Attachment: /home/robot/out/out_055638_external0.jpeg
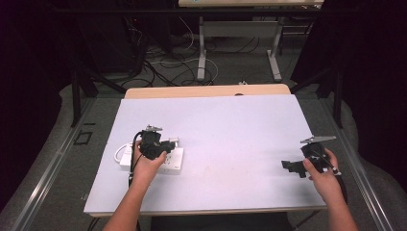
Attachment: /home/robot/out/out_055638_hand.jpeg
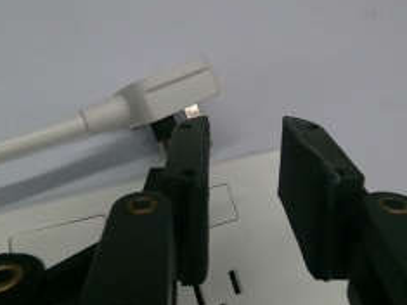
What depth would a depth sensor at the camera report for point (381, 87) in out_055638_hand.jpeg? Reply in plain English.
Roughly 0.20 metres from the viewpoint.
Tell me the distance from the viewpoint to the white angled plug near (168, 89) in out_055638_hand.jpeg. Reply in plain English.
0.14 metres or so.
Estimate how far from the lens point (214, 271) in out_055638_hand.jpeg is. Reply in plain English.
Estimated at 0.12 metres.
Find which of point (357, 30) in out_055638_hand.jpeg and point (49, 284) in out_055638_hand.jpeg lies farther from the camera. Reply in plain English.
Point (357, 30) in out_055638_hand.jpeg, I'd say.
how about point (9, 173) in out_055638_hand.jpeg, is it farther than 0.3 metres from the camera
no
